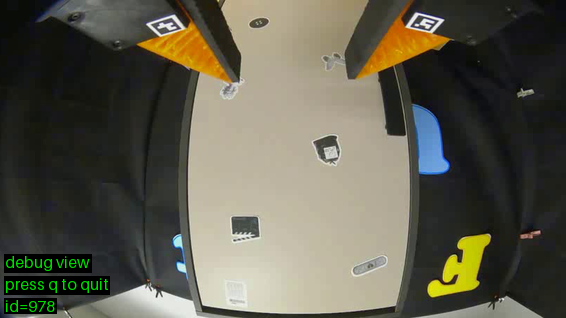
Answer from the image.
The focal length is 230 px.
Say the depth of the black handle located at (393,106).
Roughly 33.9 cm.
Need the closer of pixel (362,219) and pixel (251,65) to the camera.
Pixel (362,219).
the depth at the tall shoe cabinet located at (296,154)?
Roughly 34.7 cm.
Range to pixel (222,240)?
Roughly 33.8 cm.
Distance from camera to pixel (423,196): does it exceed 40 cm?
Yes.
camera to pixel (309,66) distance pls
Roughly 36.5 cm.
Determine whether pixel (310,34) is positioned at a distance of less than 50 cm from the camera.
Yes.
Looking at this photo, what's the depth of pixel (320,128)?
Roughly 34.9 cm.
